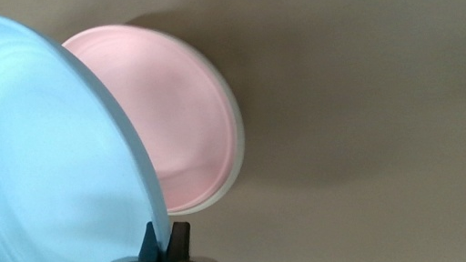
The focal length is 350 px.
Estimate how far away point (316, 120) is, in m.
0.30
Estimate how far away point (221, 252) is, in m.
0.39
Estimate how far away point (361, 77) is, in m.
0.28
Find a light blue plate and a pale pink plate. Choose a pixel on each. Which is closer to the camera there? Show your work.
Light blue plate: at (45, 179), depth ≈ 22.5 cm
Pale pink plate: at (177, 102), depth ≈ 30.9 cm
Comparison: 22.5 < 30.9
Answer: light blue plate
